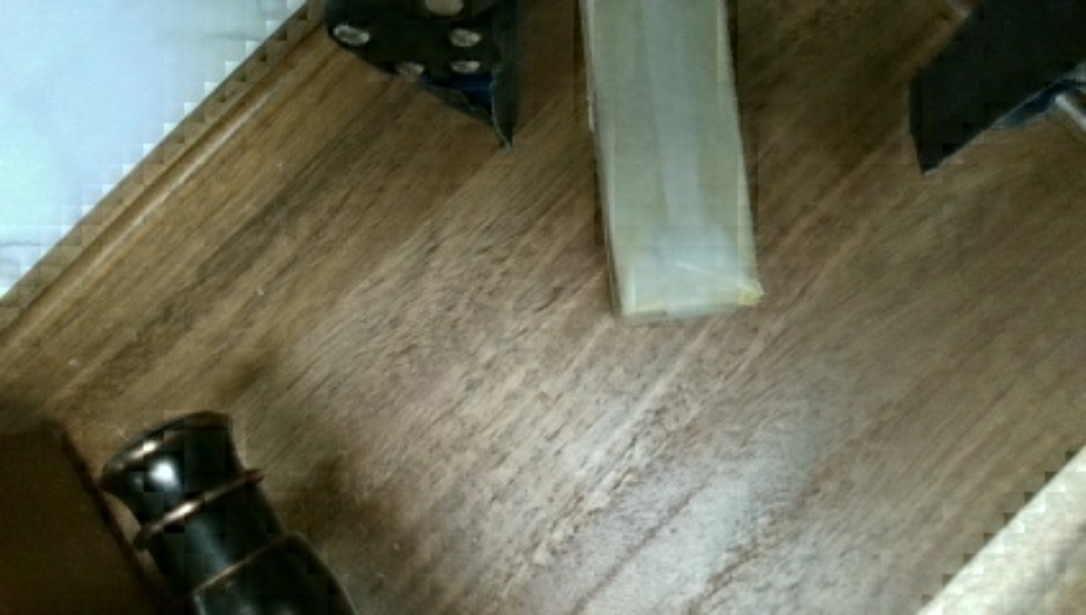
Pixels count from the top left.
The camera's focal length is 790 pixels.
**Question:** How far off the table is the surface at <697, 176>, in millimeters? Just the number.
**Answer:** 32

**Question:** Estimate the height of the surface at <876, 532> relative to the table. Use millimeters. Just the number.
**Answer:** 0

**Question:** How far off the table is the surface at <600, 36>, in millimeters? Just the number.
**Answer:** 32

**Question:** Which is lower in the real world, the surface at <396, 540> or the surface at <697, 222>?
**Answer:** surface at <396, 540>

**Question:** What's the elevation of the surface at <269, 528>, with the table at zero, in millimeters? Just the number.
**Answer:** 62

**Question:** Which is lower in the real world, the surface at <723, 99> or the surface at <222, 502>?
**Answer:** surface at <723, 99>

